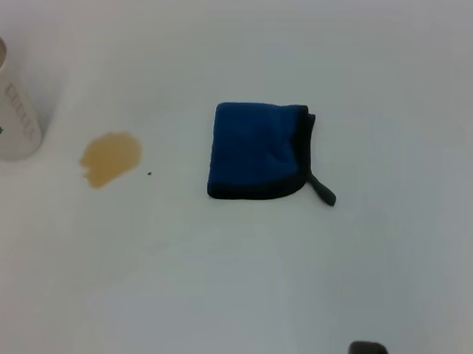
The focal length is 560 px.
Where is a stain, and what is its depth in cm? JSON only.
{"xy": [112, 158], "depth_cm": 60.8}
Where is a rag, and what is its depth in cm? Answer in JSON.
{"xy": [256, 149], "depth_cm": 59.7}
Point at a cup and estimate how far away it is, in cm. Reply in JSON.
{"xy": [0, 120], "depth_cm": 55.2}
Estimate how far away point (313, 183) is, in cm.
57.7
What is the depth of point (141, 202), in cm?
57.6
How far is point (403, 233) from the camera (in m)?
0.544
